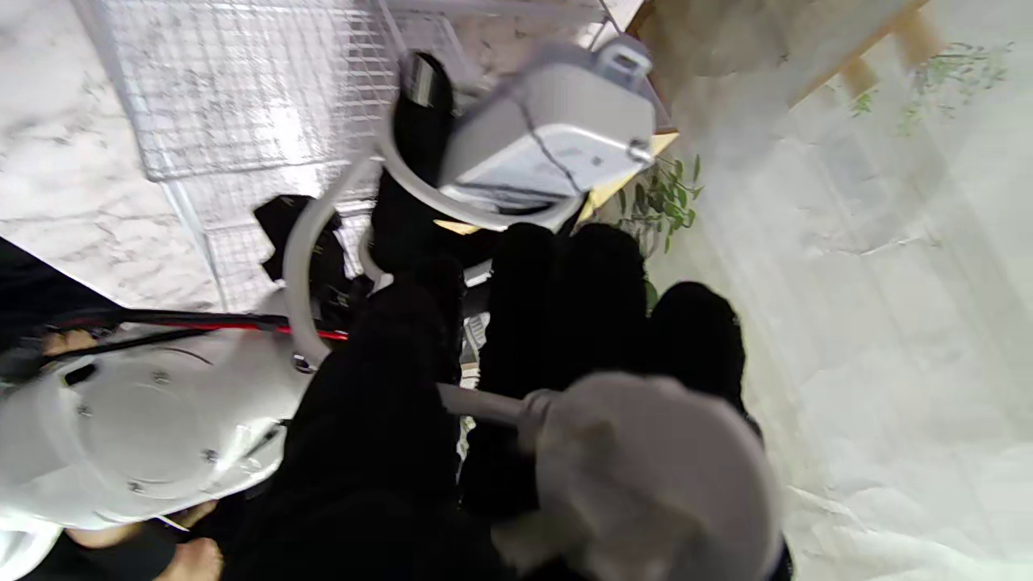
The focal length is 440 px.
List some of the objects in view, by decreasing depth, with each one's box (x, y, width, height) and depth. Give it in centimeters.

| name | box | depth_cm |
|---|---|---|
| green plant | [616, 155, 88, 102] | 83.9 |
| green plant | [851, 90, 26, 28] | 51.2 |
| green plant | [898, 43, 116, 93] | 43.8 |
| white wire rack | [74, 0, 466, 311] | 41.3 |

